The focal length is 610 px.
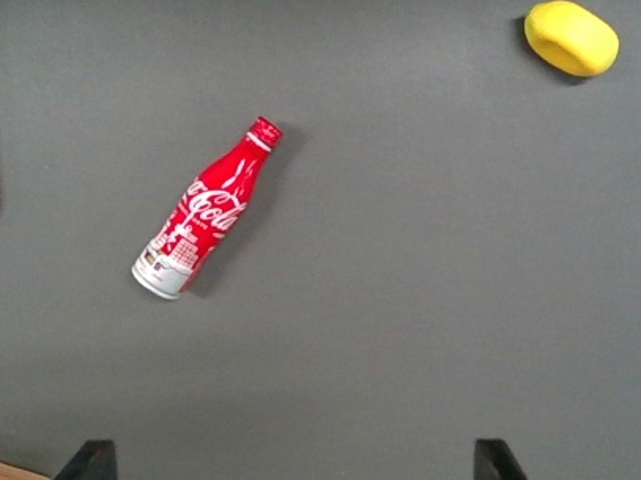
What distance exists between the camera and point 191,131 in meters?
0.58

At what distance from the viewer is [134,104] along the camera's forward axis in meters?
0.57

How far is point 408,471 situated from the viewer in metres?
0.61

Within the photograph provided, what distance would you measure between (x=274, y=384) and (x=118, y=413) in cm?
16.2

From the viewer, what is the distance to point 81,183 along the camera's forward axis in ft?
1.92

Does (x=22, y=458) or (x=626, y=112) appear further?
(x=22, y=458)

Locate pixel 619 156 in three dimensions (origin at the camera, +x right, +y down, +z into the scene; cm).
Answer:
(27.9, -7.8, 56.0)

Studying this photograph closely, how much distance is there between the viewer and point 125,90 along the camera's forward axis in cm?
57.2

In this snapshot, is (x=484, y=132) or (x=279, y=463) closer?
(x=484, y=132)

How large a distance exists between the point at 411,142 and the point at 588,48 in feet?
0.55

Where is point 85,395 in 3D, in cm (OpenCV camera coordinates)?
(-23.7, 15.8, 61.4)

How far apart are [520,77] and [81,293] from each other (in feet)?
1.53

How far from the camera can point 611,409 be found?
598mm

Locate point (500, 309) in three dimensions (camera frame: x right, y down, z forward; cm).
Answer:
(17.4, 6.7, 58.6)

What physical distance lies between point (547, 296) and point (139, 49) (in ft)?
1.49

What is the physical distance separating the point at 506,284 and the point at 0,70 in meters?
0.52

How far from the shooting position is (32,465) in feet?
2.05

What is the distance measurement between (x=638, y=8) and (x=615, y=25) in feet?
0.09

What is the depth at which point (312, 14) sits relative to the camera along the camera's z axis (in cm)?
55.6

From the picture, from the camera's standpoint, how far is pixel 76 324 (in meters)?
0.60
